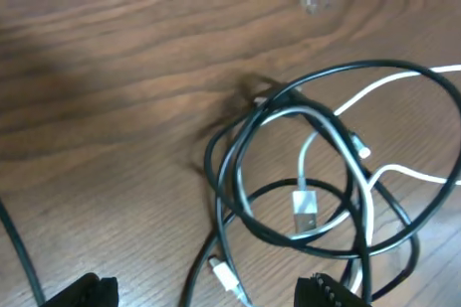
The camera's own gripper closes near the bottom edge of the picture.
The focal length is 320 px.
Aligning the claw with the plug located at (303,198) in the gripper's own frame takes 56 mm to the right and 21 mm down.
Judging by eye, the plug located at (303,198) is 189 mm from the camera.
